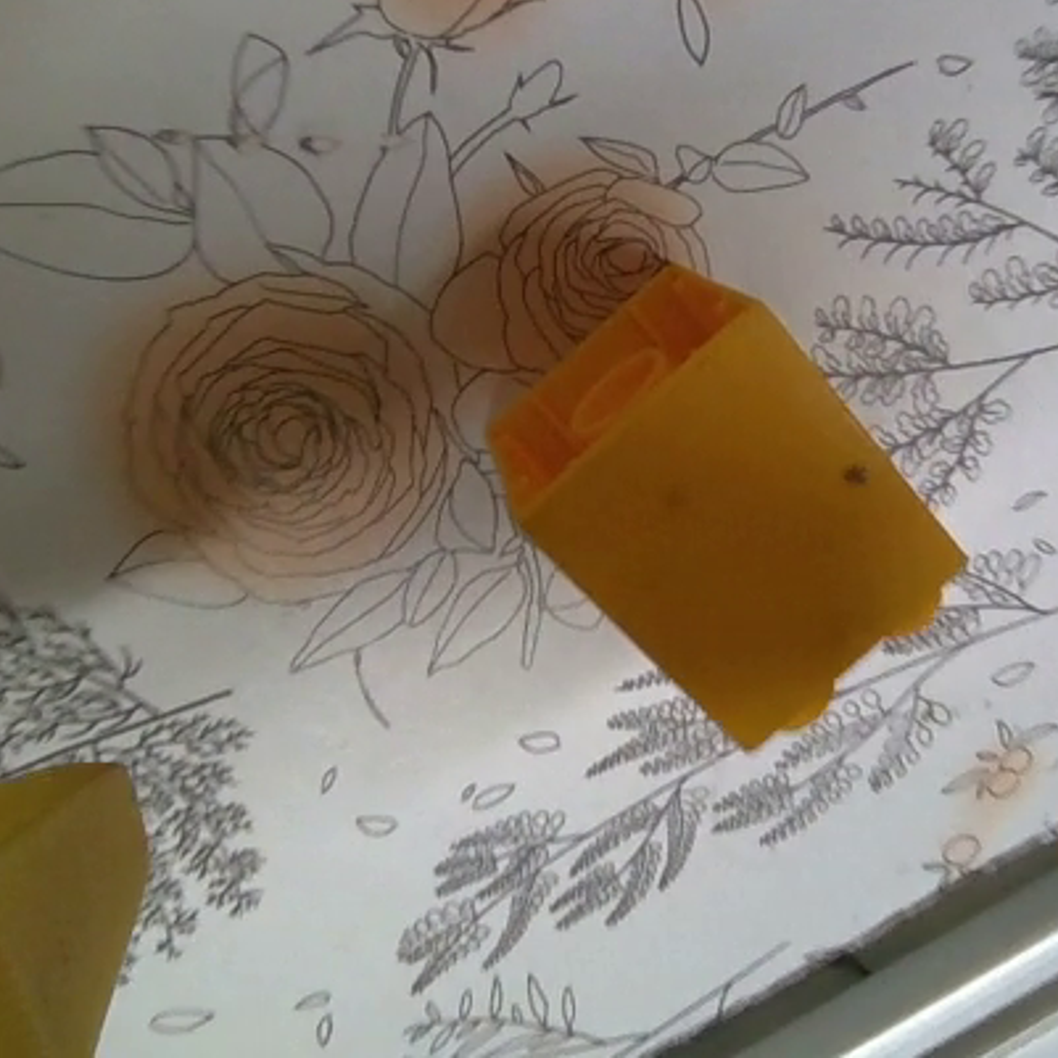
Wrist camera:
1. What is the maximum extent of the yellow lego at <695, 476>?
roughly 4.5 centimetres
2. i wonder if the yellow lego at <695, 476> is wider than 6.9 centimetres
nope
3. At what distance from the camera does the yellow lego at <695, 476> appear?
roughly 9.2 centimetres
